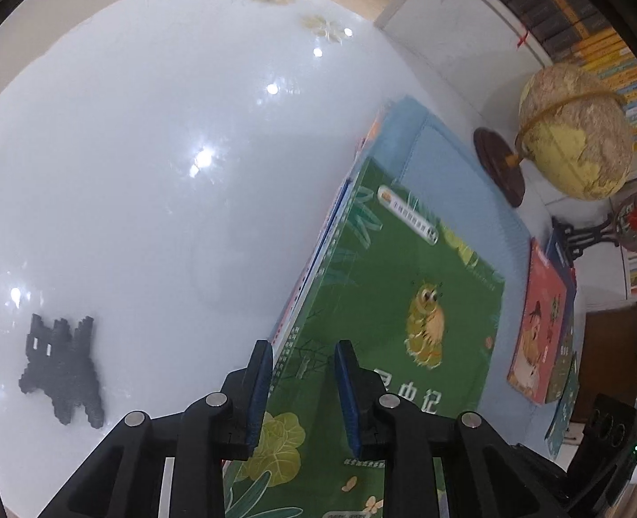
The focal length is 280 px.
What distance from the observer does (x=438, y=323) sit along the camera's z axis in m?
0.174

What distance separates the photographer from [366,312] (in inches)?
6.02

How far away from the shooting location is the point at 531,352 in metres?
0.289

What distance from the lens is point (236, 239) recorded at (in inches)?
6.82

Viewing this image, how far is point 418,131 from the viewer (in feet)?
0.864

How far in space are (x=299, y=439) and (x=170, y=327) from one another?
0.327ft

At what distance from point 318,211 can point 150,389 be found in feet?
0.549

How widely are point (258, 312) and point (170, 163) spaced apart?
123 millimetres

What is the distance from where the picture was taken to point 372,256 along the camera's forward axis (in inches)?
6.45

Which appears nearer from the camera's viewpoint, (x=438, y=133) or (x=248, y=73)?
(x=248, y=73)

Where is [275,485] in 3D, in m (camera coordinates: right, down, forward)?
(-0.021, 0.119, 0.107)

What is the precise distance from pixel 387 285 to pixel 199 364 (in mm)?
125

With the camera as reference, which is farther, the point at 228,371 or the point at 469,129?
the point at 469,129

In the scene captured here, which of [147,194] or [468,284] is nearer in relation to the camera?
[147,194]

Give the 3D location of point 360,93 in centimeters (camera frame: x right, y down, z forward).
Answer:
(4.7, -17.8, 25.6)

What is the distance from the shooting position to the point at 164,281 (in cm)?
15.0

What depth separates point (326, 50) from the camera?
0.259m

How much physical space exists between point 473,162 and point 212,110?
12.22 inches

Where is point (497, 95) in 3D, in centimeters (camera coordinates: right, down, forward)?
(30.9, -28.4, 33.5)

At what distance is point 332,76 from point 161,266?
0.818ft

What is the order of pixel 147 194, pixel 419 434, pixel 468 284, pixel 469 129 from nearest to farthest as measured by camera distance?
pixel 419 434, pixel 147 194, pixel 468 284, pixel 469 129

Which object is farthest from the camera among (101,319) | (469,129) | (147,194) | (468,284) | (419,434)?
(469,129)

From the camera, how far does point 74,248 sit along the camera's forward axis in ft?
0.427
